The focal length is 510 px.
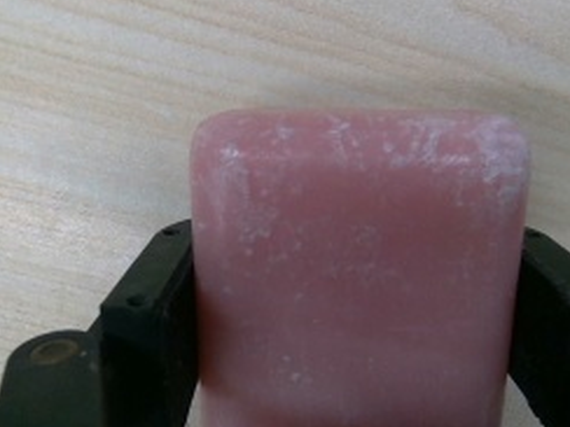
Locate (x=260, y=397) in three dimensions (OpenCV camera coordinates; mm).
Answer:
(-4, 29, 79)

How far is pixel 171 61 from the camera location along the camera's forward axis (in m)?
0.102

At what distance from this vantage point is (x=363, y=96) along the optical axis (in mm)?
101

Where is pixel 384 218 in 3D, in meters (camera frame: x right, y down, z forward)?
(0.014, 0.001, 0.071)

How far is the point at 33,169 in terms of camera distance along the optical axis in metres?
0.109

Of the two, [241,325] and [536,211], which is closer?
[241,325]

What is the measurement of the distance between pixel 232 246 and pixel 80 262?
0.054 m

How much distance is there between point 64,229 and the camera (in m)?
0.111

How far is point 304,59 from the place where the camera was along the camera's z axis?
0.328ft

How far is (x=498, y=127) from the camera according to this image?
69mm

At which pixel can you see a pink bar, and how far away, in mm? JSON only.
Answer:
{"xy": [358, 295], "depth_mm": 74}

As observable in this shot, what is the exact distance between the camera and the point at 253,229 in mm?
73

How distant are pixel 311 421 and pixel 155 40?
0.076 m

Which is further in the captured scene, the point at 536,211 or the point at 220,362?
the point at 536,211

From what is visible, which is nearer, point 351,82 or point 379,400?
point 379,400

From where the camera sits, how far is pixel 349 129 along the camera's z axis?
7.0 cm

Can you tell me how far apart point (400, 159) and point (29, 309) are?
0.302 feet

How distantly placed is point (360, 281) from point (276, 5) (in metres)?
0.057
